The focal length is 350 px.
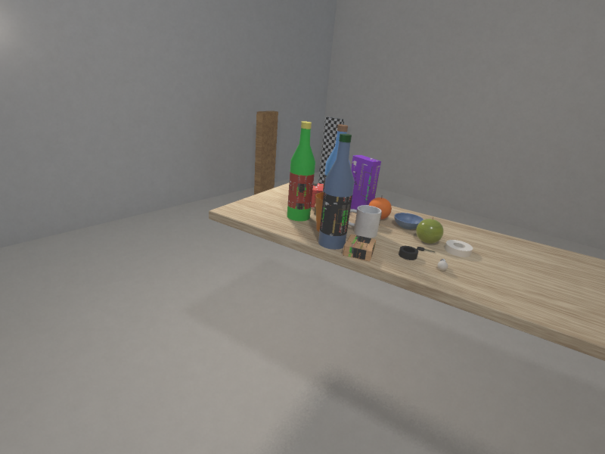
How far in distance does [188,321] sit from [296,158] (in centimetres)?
139.3

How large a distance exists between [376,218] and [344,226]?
0.14 meters

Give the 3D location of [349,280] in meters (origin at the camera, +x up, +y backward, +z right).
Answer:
(-0.394, -2.623, 0.349)

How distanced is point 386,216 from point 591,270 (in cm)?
57.5

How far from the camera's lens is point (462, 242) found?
103.5 centimetres

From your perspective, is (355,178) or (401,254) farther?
(355,178)

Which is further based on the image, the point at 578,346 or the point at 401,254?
the point at 401,254

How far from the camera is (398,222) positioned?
113.6 cm

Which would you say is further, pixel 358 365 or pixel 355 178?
pixel 358 365

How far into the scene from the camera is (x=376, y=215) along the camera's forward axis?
40.65 inches

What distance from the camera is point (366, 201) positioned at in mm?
1210

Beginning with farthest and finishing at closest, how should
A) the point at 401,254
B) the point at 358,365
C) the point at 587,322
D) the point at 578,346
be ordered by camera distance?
the point at 358,365 → the point at 401,254 → the point at 587,322 → the point at 578,346

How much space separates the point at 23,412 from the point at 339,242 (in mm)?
1514

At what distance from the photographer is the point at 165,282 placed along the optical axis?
2396mm

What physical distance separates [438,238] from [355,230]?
0.24 m

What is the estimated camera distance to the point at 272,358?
184.2 cm

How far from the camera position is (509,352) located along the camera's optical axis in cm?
203.4

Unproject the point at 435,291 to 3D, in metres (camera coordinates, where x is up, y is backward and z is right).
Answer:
(-0.150, -0.823, 0.308)

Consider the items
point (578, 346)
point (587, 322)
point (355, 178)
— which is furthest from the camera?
point (355, 178)

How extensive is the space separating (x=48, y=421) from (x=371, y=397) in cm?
136.9

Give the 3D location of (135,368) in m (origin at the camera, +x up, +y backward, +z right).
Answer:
(-0.681, -1.705, -0.801)

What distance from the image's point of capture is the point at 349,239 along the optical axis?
96.2 cm

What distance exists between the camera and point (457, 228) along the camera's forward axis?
119.2 centimetres
